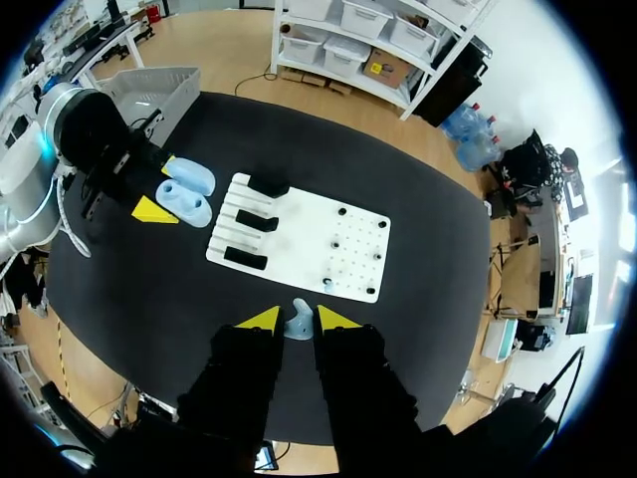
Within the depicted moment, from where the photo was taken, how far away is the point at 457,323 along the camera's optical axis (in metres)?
0.36

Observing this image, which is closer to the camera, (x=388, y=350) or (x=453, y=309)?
(x=388, y=350)

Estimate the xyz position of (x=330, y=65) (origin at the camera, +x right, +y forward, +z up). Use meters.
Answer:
(0.179, 1.157, 1.207)

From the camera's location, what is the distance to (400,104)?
130.8 cm

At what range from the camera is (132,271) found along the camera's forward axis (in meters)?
0.28

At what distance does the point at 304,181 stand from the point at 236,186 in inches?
4.72

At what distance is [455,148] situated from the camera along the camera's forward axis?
148.4cm

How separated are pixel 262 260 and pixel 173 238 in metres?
0.17

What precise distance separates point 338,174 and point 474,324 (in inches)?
19.82

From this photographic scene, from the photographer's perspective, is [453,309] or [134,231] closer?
[134,231]

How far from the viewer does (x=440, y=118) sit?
1365 mm

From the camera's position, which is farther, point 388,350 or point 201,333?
point 388,350

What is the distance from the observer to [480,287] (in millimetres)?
394

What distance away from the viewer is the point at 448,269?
38.4 centimetres

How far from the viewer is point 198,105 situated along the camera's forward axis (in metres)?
0.37

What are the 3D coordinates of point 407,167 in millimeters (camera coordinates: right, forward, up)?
(227, 418, 145)

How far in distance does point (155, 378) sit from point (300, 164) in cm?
50.3

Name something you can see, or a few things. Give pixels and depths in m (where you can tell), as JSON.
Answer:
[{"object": "grey box", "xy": [174, 81], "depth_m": 0.335}, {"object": "small pale blue earbud", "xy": [300, 325]}]
